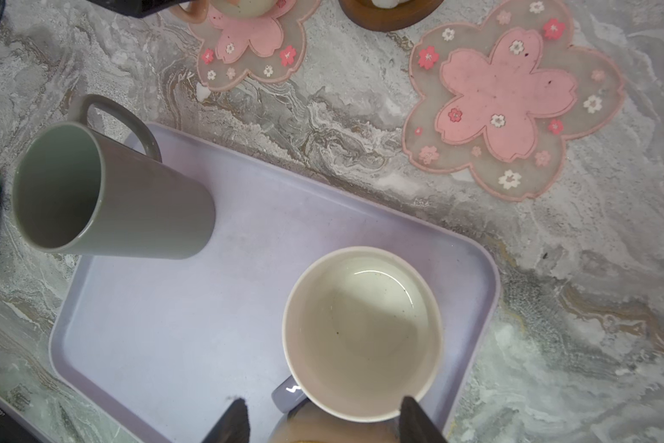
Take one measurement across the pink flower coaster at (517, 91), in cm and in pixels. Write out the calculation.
Real span ≈ 14.2 cm
Edge pixels: (430, 31), (564, 152)
Apparent span = sqrt((564 - 430)^2 + (152 - 31)^2) = 181 px
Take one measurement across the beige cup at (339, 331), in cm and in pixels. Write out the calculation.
Real span ≈ 8.5 cm
Edge pixels: (283, 324), (442, 344)
Apparent span = sqrt((442 - 283)^2 + (344 - 324)^2) = 160 px
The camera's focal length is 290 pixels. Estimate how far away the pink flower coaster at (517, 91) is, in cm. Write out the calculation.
Distance = focal length * real span / apparent span = 290 * 14.2 / 181 = 22.8 cm
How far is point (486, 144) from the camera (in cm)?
22.8
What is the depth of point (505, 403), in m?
0.211
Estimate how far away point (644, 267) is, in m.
0.197
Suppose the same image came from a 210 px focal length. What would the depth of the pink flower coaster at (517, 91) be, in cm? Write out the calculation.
Distance = focal length * real span / apparent span = 210 * 14.2 / 181 = 16.5 cm
